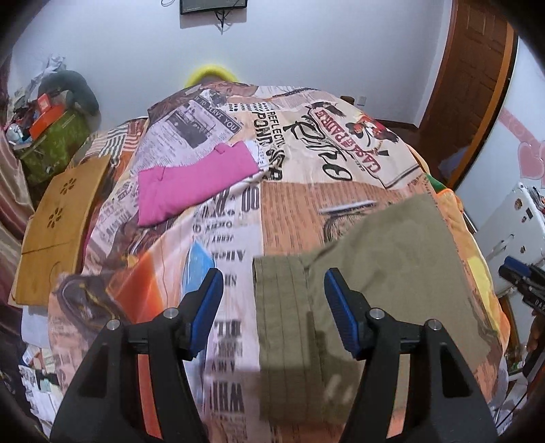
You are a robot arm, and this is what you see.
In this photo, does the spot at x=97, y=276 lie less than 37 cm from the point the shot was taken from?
Yes.
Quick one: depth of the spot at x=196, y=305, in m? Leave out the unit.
0.081
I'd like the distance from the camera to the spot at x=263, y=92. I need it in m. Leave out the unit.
0.617
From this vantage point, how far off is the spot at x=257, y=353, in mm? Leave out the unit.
169
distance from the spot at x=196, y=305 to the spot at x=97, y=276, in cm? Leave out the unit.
28.7
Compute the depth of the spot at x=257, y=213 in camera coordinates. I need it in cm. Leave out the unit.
32.8
